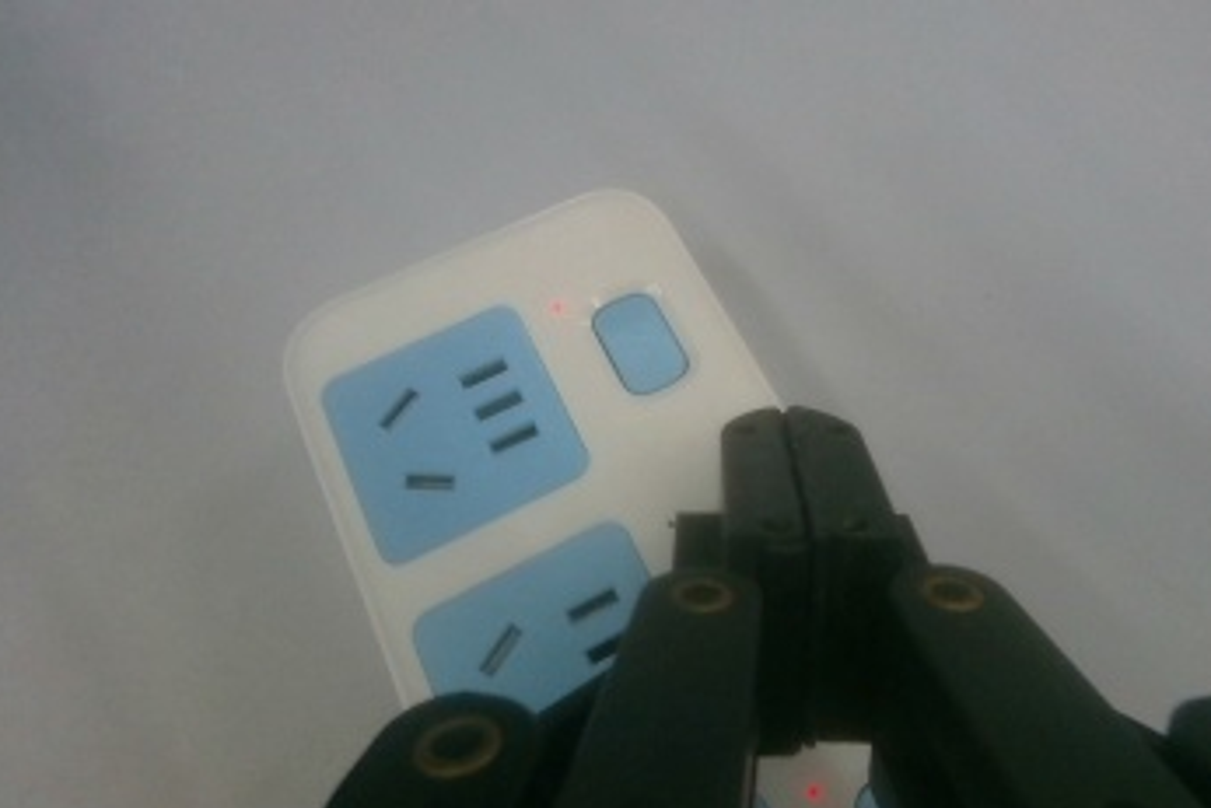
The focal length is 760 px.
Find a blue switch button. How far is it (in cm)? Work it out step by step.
Location: (645, 344)
Endpoints: (609, 360), (670, 326)
Span in the image = √((670 − 609)² + (360 − 326)²) = 70 px
True span ≈ 1.2 cm
Distance = focal length × true span ÷ span in the image = 760 × 1.2 ÷ 70 = 13.0 cm
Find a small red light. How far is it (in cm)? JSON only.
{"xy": [558, 313], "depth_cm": 12.9}
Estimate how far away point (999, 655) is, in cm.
6.2
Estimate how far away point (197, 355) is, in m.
0.16
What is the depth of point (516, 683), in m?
0.11
